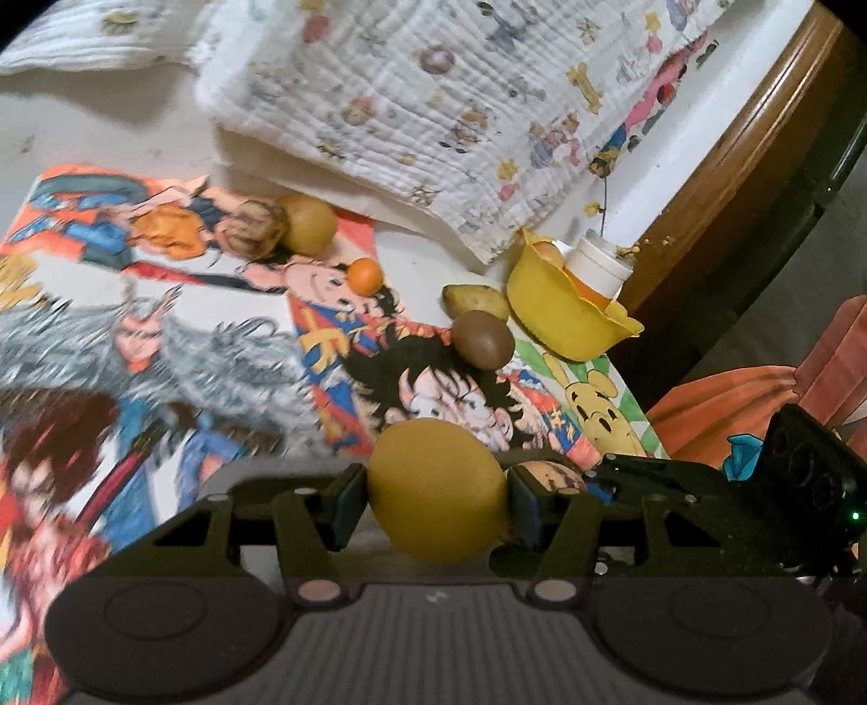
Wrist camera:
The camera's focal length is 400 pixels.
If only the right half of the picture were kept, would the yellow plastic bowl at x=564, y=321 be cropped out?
No
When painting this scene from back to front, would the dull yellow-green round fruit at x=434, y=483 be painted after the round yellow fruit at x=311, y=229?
Yes
